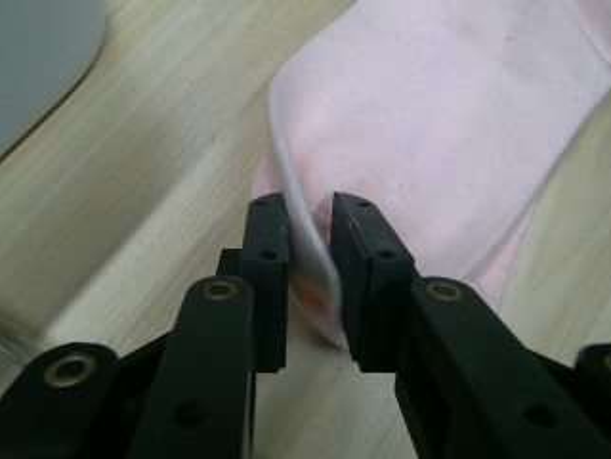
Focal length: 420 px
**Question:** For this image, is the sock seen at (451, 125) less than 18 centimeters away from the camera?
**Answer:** Yes

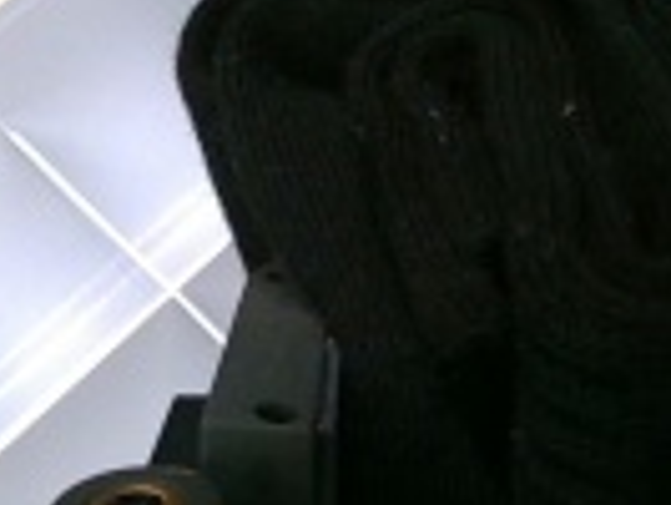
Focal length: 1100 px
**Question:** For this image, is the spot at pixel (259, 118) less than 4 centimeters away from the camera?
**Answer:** No

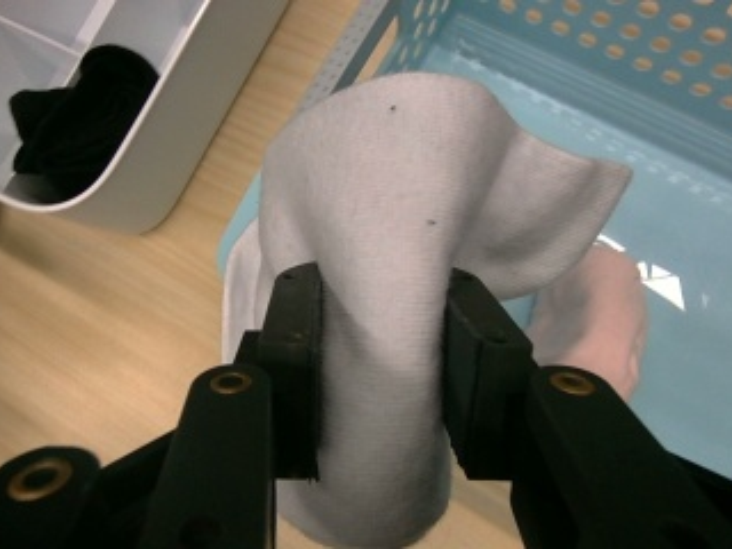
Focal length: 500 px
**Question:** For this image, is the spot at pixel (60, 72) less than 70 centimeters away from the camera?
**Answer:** Yes

